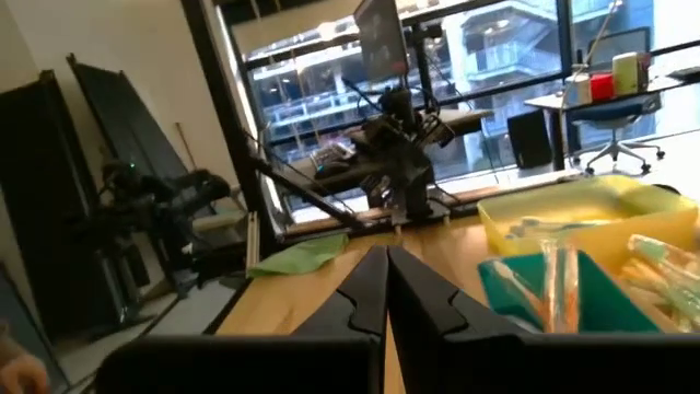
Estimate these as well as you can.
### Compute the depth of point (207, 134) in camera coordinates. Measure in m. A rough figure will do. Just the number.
3.58

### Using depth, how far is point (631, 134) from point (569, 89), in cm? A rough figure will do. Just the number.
186

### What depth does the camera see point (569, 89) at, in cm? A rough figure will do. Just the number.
220

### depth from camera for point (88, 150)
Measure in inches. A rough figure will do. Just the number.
96

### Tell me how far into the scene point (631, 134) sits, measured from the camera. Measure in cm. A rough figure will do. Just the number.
345

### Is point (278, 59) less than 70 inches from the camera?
no

